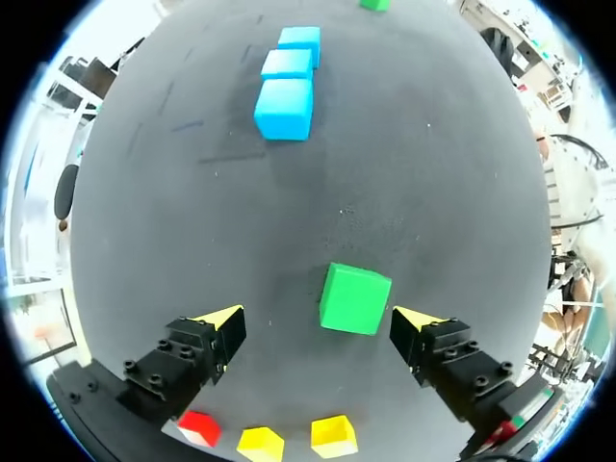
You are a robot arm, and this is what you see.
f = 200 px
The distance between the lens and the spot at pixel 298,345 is 11.9 centimeters.
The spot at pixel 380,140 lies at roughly 12.4 centimeters from the camera.
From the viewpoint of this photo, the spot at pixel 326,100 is 12.5 centimeters away.
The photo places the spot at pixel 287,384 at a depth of 11.7 centimeters.
